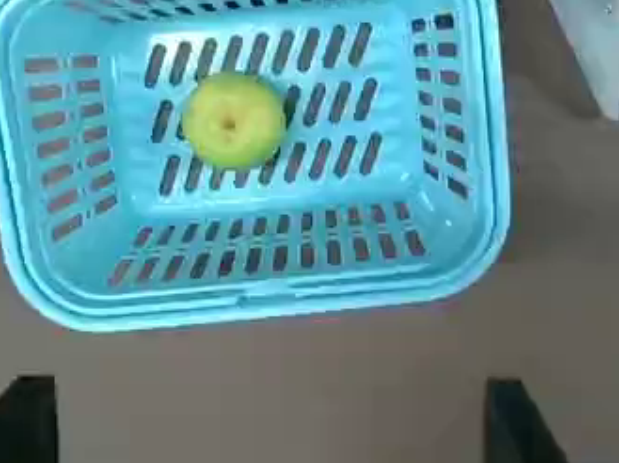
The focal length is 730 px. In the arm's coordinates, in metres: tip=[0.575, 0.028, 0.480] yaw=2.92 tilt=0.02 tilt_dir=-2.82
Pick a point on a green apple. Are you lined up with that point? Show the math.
Green apple: pixel (232, 123)
Where the gripper would land: (305, 146)
Offset right in the picture ≈ -0.055 m
Offset up in the picture ≈ 0.027 m
Picture right, in the arm's axes = (cos(yaw), sin(yaw)) = (cos(2.92), sin(2.92)) = (-0.976, 0.220)
Picture up, in the arm's axes = (-sin(yaw), cos(yaw)) = (-0.220, -0.976)
Move = offset right × picture right + offset up × picture up = -0.055 × (-0.976, 0.220) + 0.027 × (-0.220, -0.976) = (0.048, -0.038) m
Goal = tip + move = (0.575, 0.028) + (0.048, -0.038) = (0.623, -0.010) m
Distance to move = √(0.048² + (-0.038)²) = 0.061 m
Lined up (within 0.02 m)? 0.061 ≥ 0.02, so no
